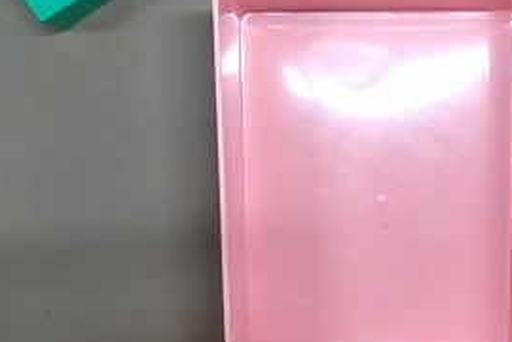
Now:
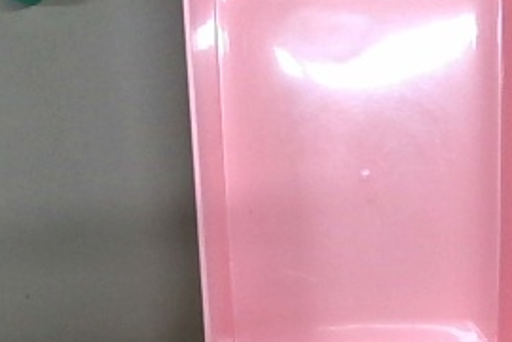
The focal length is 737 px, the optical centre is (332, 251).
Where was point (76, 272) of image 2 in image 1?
[97, 290]
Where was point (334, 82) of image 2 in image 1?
[353, 110]
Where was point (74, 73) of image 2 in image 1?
[102, 96]
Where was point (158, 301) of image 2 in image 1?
[176, 319]
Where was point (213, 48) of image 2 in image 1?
[237, 75]
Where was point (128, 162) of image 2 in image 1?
[151, 183]
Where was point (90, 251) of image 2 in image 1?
[111, 269]
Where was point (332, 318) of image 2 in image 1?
[346, 339]
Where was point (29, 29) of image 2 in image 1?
[59, 53]
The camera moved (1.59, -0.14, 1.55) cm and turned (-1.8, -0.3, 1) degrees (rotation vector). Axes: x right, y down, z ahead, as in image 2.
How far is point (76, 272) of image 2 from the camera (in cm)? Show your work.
Same point in image 1: (97, 290)
Lens distortion: small
Corrected for the turn = (97, 290) rotated by (1.8, 0.3, -1) degrees = (102, 271)
Parallax in x = 102 - 76 = 26 px
Pixels from centre = 102 - 332 = -230 px
Depth = (focal length * move right - pixels from centre * move ahead) / parallax = (737 * 1.59 - (-230) * 1.55) / 26 = (1171.83 - (-356.5)) / 26 = 1528.33 / 26 = 58.8 cm
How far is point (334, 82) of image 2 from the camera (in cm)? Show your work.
Same point in image 1: (353, 110)
Lens distortion: small
Corrected for the turn = (353, 110) rotated by (1.8, 0.3, -1) degrees = (354, 85)
Parallax in x = 354 - 334 = 20 px
Pixels from centre = 354 - 332 = 22 px
Depth = (focal length * move right - pixels from centre * move ahead) / parallax = (737 * 1.59 - 22 * 1.55) / 20 = (1171.83 - 34.1) / 20 = 1137.73 / 20 = 56.9 cm
